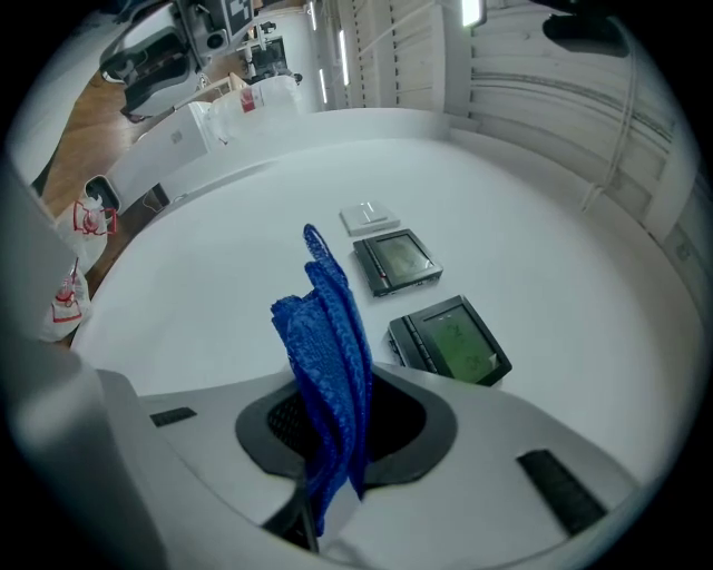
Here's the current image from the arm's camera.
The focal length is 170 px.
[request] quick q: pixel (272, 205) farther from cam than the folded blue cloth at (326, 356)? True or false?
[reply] True.
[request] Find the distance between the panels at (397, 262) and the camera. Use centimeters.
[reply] Around 19.9 cm.
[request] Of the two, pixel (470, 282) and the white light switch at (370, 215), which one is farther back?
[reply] the white light switch at (370, 215)
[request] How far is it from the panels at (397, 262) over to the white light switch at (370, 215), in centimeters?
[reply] approx 12.5 cm
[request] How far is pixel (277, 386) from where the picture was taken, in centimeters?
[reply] Roughly 7.0 cm.
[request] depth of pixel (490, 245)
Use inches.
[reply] The camera is 9.0 in from pixel (490, 245).
